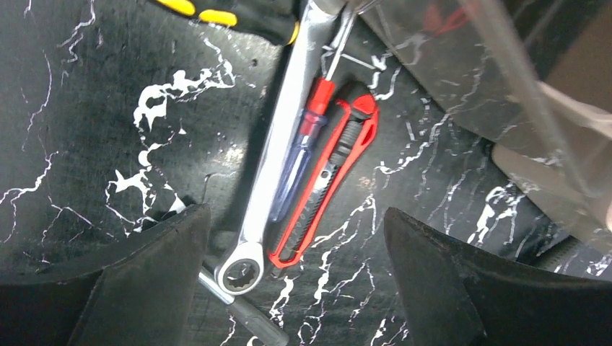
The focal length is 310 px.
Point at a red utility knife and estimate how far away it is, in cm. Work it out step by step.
Location: (353, 133)
Opposite edges: (291, 265), (367, 88)
Apparent span = sqrt((367 - 291)^2 + (265 - 88)^2) = 193 px
Physical span ≈ 14.2 cm
Depth = focal length * physical span / apparent span = 310 * 14.2 / 193 = 22.8 cm
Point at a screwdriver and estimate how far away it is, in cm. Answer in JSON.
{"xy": [249, 16], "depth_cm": 16.9}
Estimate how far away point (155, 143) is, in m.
0.190
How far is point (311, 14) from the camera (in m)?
0.180
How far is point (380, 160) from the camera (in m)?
0.251
